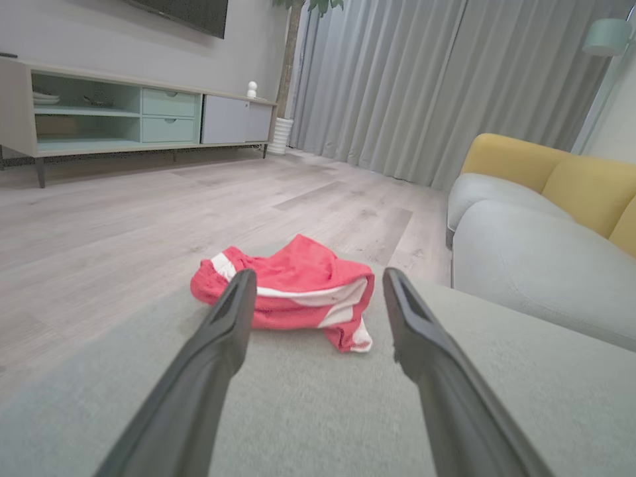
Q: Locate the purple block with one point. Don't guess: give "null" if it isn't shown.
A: null
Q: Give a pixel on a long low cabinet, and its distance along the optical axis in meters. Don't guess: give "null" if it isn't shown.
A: (93,112), 1.5 m
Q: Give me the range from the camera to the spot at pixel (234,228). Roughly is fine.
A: About 1.4 m from the camera.
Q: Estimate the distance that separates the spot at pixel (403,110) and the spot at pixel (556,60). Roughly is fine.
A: Approximately 1.4 m.
